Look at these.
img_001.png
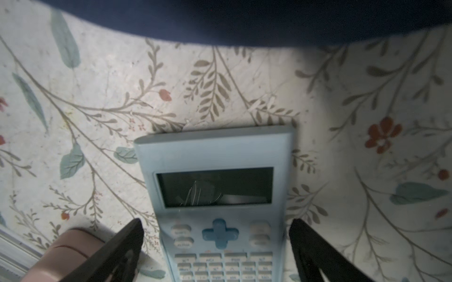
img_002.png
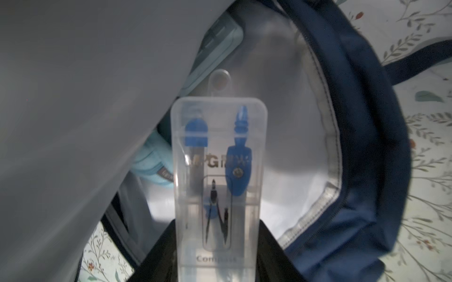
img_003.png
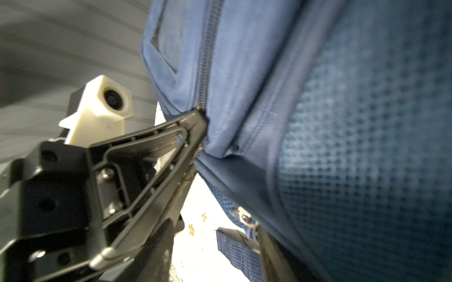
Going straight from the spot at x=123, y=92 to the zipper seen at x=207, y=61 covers 12.4 cm.
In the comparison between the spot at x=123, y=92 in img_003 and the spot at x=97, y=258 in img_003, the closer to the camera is the spot at x=97, y=258 in img_003.
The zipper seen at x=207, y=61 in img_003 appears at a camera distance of 7.6 cm.
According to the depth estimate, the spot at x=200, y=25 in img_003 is 7.3 cm from the camera.
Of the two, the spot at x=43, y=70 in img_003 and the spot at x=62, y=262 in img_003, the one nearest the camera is the spot at x=62, y=262 in img_003.
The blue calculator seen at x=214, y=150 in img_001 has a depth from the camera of 7.7 cm.
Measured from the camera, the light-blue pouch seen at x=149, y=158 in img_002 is 12.7 cm away.
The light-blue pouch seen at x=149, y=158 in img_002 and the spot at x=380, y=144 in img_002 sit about 17.2 cm from each other.
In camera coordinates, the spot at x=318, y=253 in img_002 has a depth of 13.7 cm.
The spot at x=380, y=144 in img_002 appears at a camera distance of 11.3 cm.
